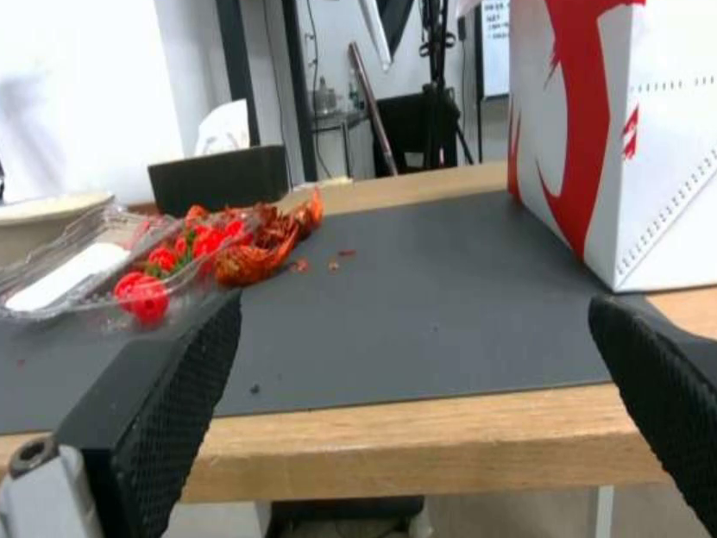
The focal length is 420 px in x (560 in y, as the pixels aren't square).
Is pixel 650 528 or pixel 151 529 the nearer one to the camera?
pixel 151 529

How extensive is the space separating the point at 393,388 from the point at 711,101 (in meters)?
0.21

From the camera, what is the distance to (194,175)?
0.77 metres

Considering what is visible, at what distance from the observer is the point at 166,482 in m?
0.08

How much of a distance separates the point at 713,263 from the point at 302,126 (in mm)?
1322

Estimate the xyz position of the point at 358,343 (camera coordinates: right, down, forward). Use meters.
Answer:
(0.001, 0.035, 0.258)

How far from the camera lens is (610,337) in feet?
0.35

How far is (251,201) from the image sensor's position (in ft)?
2.54

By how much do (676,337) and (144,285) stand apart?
0.34m

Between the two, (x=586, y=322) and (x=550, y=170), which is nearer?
(x=586, y=322)

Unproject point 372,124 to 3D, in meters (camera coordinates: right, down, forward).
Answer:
(0.093, -0.679, 2.625)

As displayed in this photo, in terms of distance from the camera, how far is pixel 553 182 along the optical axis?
33.7cm

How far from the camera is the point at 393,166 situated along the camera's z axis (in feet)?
8.66

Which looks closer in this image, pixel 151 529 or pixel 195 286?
pixel 151 529

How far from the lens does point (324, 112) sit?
76.56 inches

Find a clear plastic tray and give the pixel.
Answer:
[66,276]

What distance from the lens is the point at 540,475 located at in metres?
0.16

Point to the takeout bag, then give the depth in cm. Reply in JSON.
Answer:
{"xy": [653, 120], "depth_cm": 22.7}

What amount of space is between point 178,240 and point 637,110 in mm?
420
